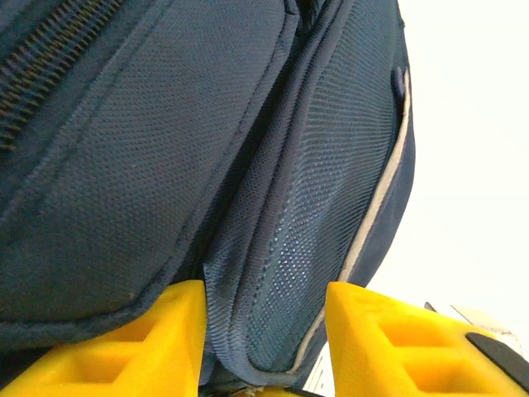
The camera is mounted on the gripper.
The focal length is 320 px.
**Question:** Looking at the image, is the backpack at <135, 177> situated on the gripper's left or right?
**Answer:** Left.

